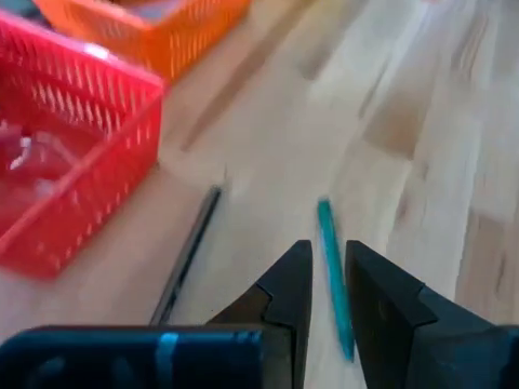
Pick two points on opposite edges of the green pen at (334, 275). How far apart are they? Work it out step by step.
Real size ≈ 8.8 cm
Edge pixels: (321, 200), (350, 361)
Apparent size = √((350 − 321)² + (361 − 200)²) = 164 px
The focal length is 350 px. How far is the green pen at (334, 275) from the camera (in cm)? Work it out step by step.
Depth = focal length × real size / apparent size = 350 × 8.8 / 164 = 18.8 cm
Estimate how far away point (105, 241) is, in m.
0.180
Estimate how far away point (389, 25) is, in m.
0.334
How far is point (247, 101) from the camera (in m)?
0.252
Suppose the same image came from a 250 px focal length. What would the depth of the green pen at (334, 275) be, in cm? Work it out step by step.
Depth = focal length × real size / apparent size = 250 × 8.8 / 164 = 13.4 cm
